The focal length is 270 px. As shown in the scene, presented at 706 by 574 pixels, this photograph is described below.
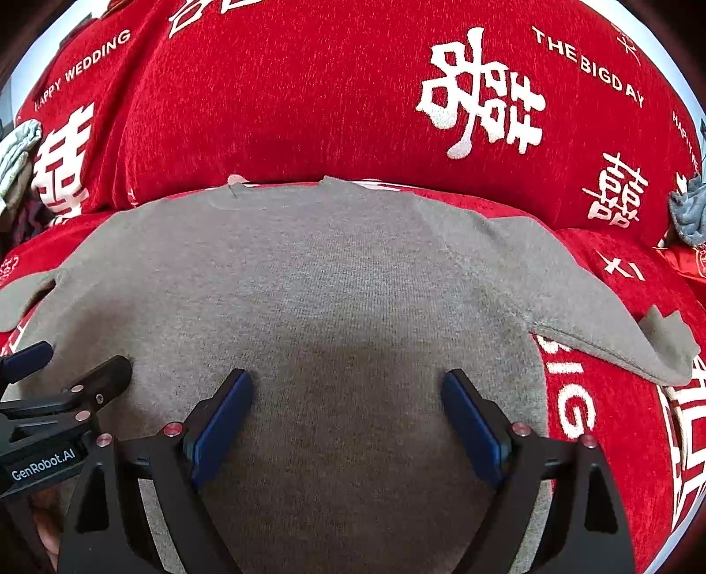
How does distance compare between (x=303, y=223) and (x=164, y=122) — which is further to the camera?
(x=164, y=122)

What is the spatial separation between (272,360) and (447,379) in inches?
3.09

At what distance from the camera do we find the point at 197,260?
184 millimetres

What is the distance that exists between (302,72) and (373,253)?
25.8 centimetres

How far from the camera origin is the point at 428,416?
0.335 feet

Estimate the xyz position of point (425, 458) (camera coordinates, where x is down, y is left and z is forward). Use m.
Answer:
(0.061, -0.031, 0.090)

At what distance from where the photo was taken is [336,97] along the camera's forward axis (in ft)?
0.840

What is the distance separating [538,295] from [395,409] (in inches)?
5.07

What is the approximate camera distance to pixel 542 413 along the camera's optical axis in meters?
0.090

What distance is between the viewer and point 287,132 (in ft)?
0.944

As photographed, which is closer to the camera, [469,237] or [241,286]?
[241,286]

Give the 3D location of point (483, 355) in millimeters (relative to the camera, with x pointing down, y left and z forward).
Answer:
(27, -67, 120)

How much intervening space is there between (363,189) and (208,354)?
23.0cm

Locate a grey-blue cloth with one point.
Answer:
(688, 212)

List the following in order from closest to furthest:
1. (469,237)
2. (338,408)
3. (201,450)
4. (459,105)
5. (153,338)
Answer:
(201,450), (338,408), (153,338), (469,237), (459,105)

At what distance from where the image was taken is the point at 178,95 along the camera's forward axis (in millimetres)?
247

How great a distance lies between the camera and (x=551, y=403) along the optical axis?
10.5 cm

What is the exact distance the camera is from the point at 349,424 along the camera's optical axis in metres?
0.101
